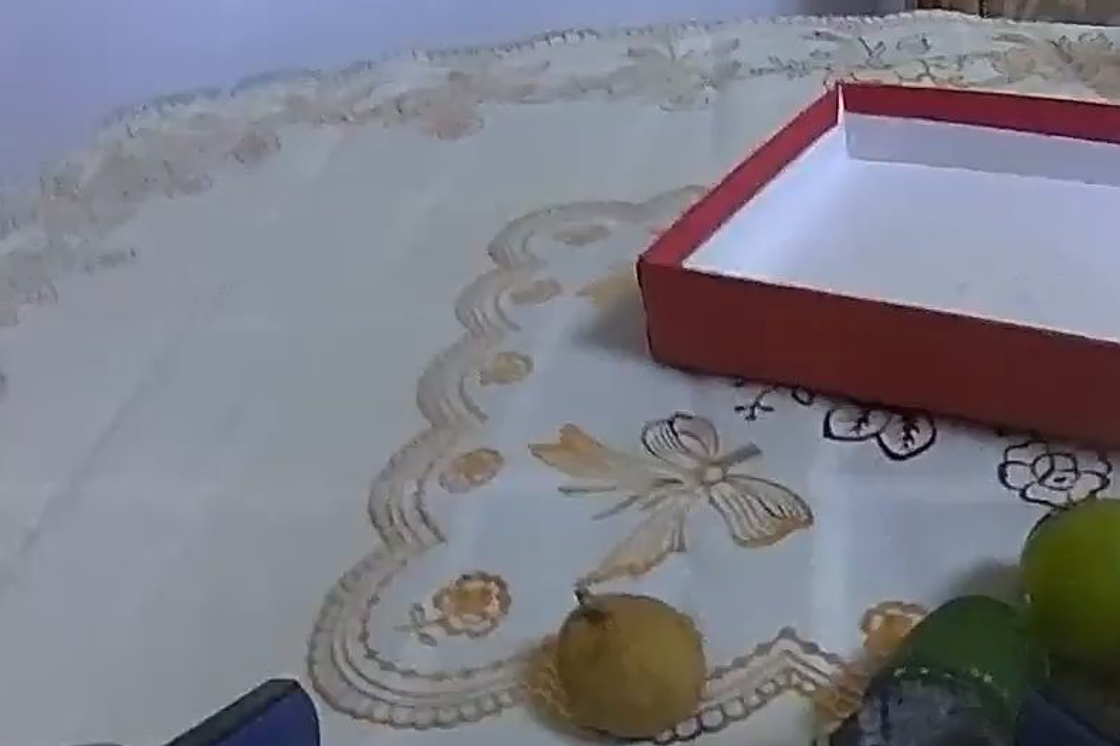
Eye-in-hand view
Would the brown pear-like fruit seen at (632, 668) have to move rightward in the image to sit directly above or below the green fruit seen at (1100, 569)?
yes
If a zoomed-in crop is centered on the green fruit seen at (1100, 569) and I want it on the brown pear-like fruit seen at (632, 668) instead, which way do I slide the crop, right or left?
left
